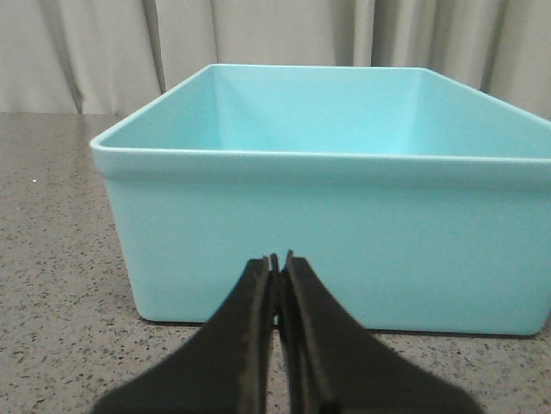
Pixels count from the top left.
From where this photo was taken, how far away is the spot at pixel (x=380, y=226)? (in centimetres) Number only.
19.5

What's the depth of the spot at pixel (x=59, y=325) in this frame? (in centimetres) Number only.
23.0

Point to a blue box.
(x=344, y=198)

